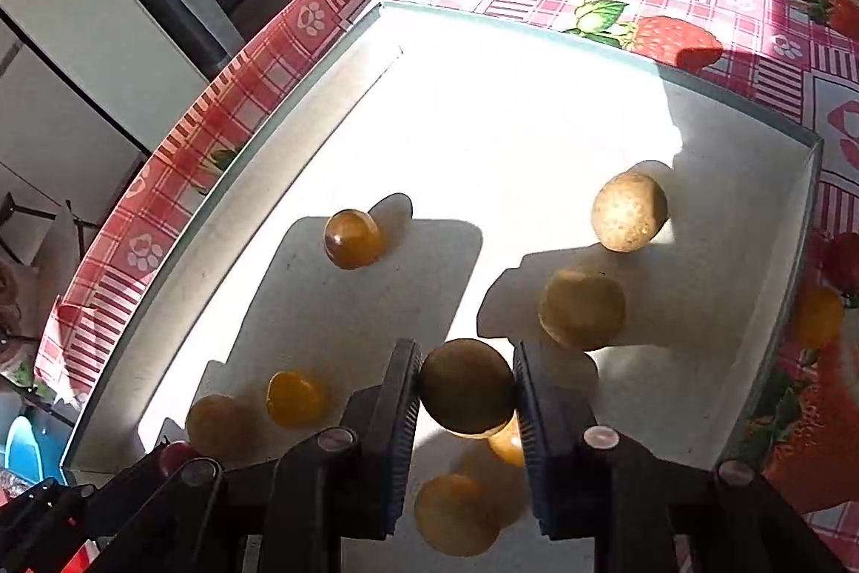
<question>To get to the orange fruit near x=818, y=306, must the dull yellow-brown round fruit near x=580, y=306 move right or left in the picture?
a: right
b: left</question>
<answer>a: right</answer>
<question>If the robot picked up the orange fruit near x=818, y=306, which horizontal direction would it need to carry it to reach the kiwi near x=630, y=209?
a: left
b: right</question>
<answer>a: left</answer>
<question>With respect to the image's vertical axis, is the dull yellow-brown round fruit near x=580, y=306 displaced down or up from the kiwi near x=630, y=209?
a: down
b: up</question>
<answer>a: down</answer>
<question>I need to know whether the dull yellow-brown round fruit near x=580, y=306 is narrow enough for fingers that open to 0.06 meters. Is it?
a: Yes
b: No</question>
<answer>a: Yes</answer>
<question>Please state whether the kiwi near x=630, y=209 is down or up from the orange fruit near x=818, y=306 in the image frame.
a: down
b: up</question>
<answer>b: up</answer>
